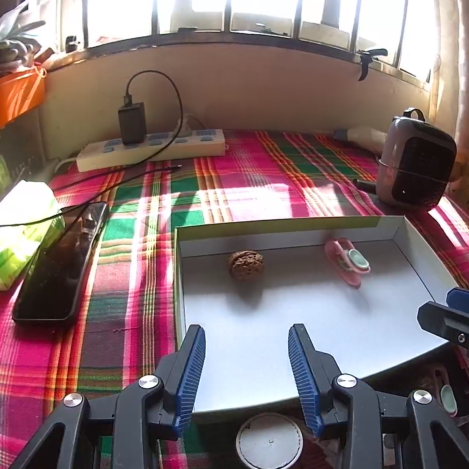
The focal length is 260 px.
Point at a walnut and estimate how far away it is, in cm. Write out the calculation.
Pixel: (245, 265)
Edges: (227, 266), (264, 266)
Size in pixels = 264 − 227 = 37 px
True size ≈ 2.9 cm
Depth = focal length × true size / size in pixels = 260 × 2.9 / 37 = 20.4 cm
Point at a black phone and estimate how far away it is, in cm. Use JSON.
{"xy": [63, 265], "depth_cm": 20.8}
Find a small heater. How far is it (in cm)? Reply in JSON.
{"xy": [415, 164], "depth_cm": 27.3}
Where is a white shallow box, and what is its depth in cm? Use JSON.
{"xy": [407, 249], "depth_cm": 25.0}
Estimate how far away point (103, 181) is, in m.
0.333
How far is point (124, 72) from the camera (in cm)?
35.0
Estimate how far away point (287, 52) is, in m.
0.386
